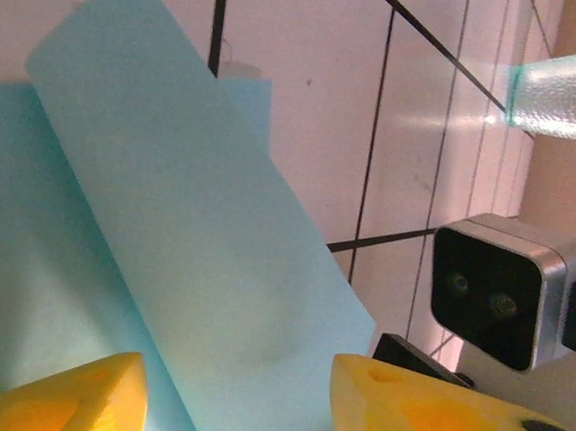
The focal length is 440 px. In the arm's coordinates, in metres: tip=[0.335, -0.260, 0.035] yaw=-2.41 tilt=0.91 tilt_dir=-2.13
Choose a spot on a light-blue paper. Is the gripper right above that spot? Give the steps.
Light-blue paper: at (248, 305)
Going straight down, the gripper lands at: (194, 353)
Offset right in the image: about 0.011 m
Offset up in the image: about 0.010 m
Image right, in the arm's axes = (cos(yaw), sin(yaw)) = (cos(-2.41), sin(-2.41)) = (-0.744, -0.668)
Image up, in the arm's axes = (-sin(yaw), cos(yaw)) = (0.668, -0.744)
Move = offset right * image right + offset up * image up = 0.011 * (-0.744, -0.668) + 0.010 * (0.668, -0.744) = (-0.002, -0.015) m
New position = tip + move = (0.335, -0.260) + (-0.002, -0.015) = (0.333, -0.275) m
Length of the move = sqrt((-0.002)^2 + (-0.015)^2) = 0.015 m
Lined up (within 0.02 m)? 0.015 < 0.02, so yes
